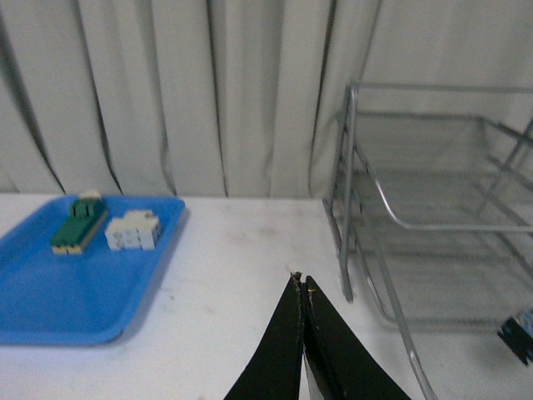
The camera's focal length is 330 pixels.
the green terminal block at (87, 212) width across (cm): 5.2
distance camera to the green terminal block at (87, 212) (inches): 22.0
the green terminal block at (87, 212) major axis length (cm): 11.0
